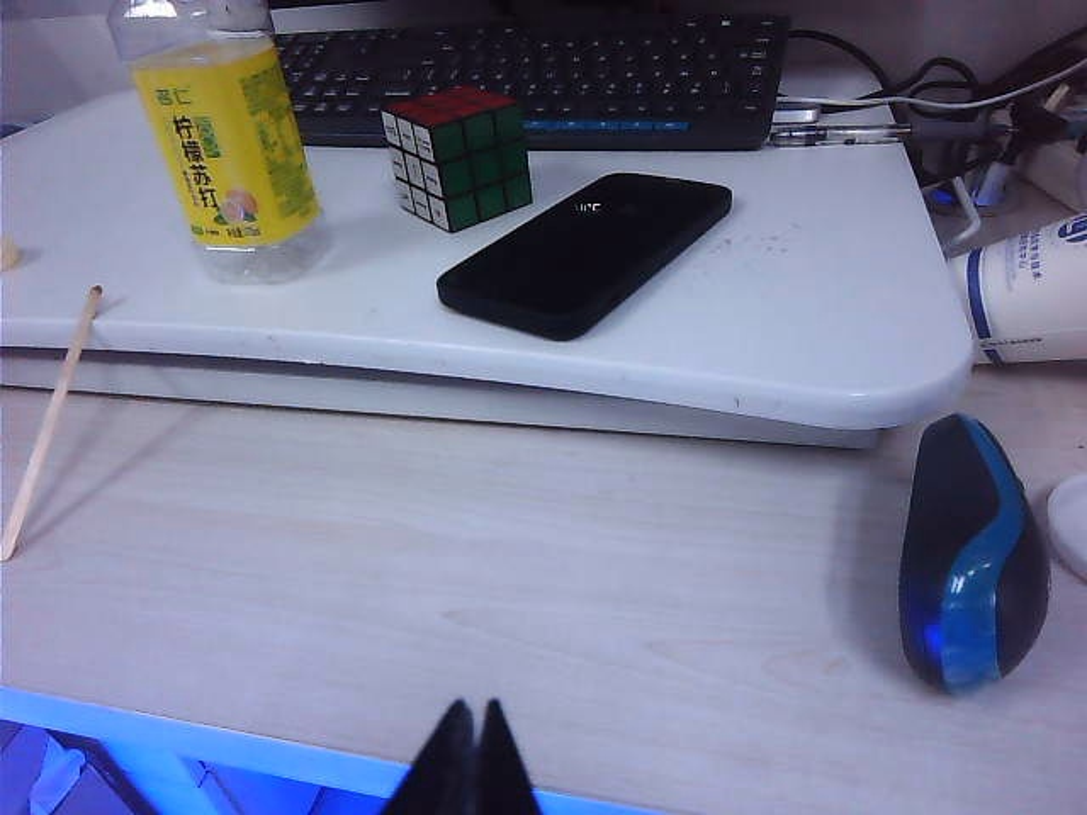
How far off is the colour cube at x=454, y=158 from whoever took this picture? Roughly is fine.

41 centimetres or so.

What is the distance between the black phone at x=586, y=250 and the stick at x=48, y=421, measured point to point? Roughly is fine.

Roughly 27 centimetres.

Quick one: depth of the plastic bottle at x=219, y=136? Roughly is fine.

35 centimetres.

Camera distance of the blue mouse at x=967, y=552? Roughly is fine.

I'd estimate 22 centimetres.

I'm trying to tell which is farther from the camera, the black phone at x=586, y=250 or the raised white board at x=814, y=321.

The black phone is more distant.

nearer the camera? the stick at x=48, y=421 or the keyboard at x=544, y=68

Should be the stick.

